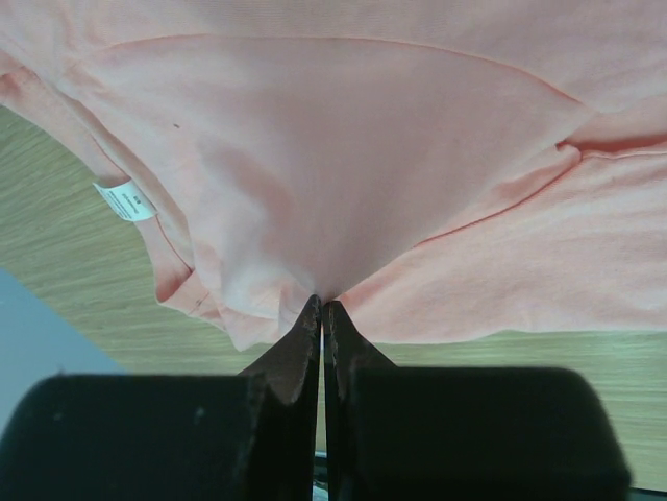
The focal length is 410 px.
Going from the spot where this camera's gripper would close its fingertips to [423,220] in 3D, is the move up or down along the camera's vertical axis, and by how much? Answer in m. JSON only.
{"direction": "up", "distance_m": 0.032}

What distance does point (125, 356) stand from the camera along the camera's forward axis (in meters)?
0.439

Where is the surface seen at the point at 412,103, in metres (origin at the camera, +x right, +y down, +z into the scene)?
(0.029, -0.055, 0.151)

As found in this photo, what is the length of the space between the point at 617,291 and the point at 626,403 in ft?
0.326

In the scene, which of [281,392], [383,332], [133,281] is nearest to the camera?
[281,392]

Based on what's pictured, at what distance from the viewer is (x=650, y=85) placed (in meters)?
0.123

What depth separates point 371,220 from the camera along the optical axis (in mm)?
181

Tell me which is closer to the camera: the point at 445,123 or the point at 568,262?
the point at 445,123

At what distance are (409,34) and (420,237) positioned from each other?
0.083 m

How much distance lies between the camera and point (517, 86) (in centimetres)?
13.5

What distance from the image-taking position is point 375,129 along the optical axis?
0.161 metres

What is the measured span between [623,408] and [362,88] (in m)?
0.240

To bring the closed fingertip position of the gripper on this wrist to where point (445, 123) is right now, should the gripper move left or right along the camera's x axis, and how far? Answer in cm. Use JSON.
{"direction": "right", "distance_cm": 4.4}

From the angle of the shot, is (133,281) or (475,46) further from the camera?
(133,281)

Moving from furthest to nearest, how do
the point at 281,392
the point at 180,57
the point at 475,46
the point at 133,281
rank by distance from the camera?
1. the point at 133,281
2. the point at 180,57
3. the point at 475,46
4. the point at 281,392

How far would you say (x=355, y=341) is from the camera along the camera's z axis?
0.323 feet

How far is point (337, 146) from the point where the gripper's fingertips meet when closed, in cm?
6.6

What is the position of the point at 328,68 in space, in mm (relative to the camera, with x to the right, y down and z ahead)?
(-2, -69, 152)

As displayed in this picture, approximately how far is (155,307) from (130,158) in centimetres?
15.8

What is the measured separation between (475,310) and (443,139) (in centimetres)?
9.4

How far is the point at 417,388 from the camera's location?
0.109 feet

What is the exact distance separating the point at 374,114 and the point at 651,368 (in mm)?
197

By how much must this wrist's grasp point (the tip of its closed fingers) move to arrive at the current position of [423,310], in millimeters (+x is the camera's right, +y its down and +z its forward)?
(51, 13, 70)

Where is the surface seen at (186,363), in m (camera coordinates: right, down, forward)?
(-0.146, 0.109, 0.400)

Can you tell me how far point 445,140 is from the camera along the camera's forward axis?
6.02 inches

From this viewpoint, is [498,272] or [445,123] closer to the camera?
[445,123]

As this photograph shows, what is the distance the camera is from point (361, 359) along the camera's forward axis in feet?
0.285
